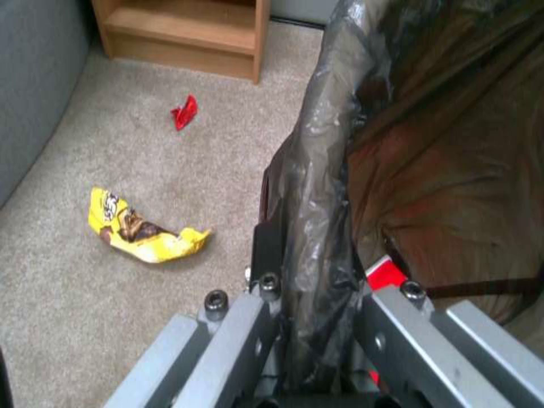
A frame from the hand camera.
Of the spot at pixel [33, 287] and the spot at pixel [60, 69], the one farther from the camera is the spot at pixel [60, 69].
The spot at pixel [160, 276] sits 42 cm from the camera.
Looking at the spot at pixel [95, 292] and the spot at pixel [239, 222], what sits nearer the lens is the spot at pixel [95, 292].
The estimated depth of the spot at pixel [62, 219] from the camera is 45 cm.
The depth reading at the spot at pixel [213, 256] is 45 cm.
